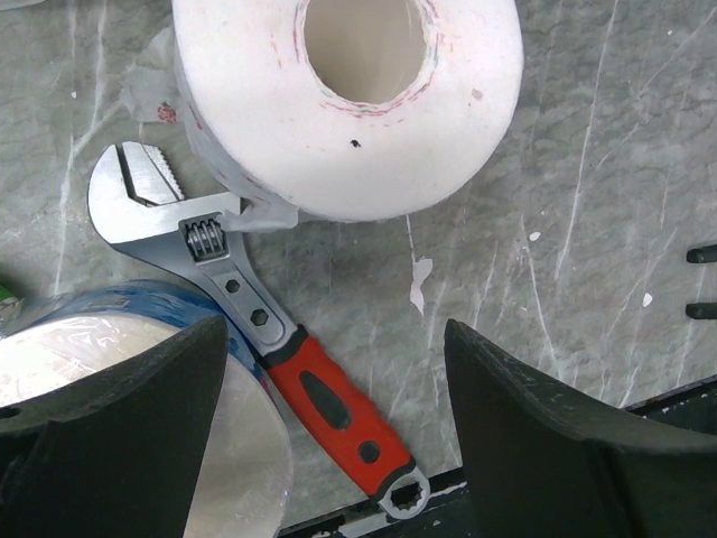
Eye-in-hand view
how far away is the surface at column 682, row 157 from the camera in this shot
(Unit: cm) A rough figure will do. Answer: 34 centimetres
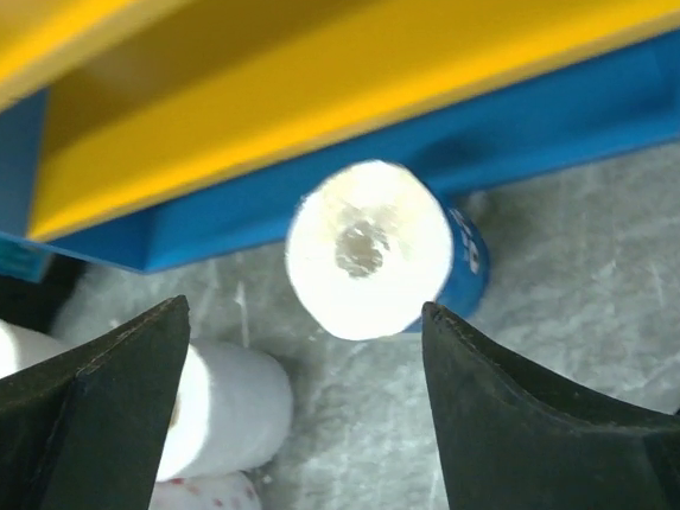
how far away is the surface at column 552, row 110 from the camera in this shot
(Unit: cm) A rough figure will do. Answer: 38 centimetres
